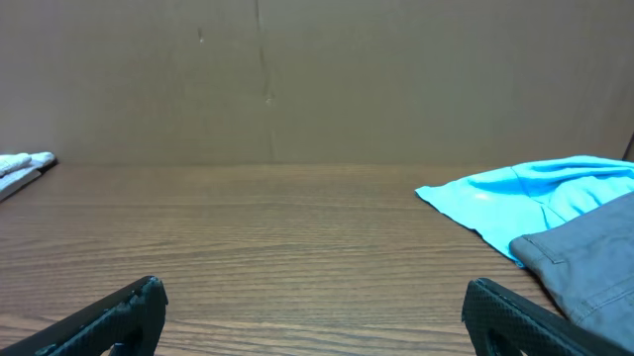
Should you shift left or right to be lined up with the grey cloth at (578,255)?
Right
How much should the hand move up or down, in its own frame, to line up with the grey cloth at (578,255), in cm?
13.6 cm down
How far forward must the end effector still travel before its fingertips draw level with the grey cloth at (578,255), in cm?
Roughly 19.1 cm
